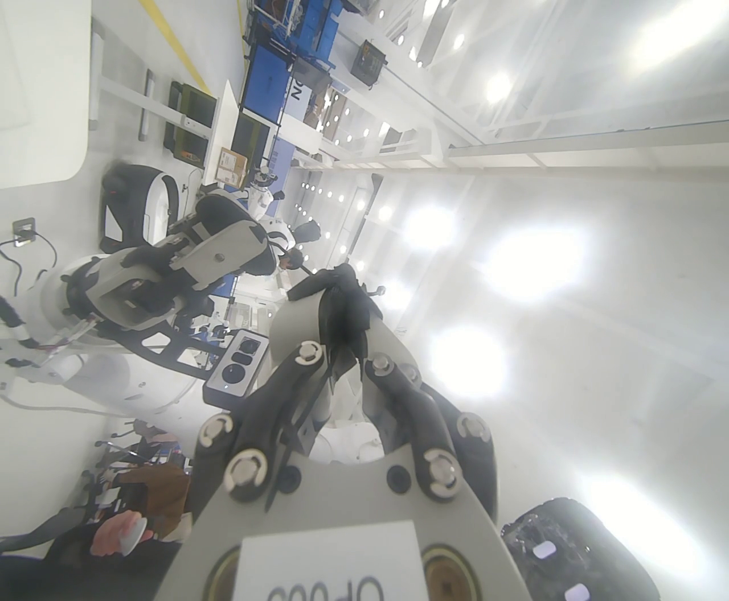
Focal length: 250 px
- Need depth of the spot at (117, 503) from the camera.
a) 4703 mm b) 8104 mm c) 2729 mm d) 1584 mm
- c
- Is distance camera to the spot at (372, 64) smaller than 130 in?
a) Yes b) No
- b
